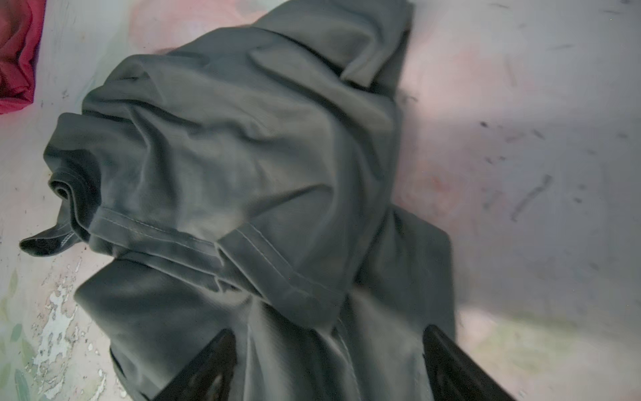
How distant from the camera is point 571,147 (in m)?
0.12

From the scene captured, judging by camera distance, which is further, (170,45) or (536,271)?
(170,45)

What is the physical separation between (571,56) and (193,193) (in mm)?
240

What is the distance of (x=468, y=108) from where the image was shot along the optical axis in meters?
0.14

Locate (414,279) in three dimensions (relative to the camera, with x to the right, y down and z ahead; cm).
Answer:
(4.9, 3.7, 12.4)

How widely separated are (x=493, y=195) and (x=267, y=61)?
0.15 meters

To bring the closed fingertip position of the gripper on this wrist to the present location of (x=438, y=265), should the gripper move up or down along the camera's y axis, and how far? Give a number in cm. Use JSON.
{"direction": "up", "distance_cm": 2.0}

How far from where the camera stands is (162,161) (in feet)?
0.56

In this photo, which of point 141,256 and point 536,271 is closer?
point 536,271

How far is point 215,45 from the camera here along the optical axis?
158 millimetres

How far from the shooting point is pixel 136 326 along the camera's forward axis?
129 millimetres

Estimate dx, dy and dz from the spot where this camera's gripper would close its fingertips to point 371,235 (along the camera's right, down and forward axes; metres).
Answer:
(0.026, -0.037, 0.031)

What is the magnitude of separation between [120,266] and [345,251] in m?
0.15

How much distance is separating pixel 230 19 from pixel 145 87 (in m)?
0.09

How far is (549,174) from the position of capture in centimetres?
12.2

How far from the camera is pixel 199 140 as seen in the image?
0.16 meters

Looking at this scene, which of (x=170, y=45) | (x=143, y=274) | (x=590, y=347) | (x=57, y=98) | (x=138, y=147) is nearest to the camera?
(x=590, y=347)

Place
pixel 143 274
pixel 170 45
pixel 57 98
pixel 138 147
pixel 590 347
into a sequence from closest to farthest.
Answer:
pixel 590 347, pixel 143 274, pixel 138 147, pixel 170 45, pixel 57 98

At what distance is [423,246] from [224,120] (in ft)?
0.50

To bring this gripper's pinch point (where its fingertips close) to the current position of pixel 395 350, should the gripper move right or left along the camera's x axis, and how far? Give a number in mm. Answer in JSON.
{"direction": "right", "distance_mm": 38}

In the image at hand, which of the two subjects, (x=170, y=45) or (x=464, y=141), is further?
(x=170, y=45)

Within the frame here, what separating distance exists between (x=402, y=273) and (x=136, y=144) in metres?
0.22

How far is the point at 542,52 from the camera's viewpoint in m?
0.13

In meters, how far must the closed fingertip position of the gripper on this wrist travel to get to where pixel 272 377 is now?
0.03

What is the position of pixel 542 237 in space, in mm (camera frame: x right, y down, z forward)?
(117, 14, 121)

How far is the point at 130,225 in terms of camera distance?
0.16m

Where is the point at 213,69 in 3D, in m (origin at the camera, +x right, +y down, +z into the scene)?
(-0.075, -0.087, 0.151)
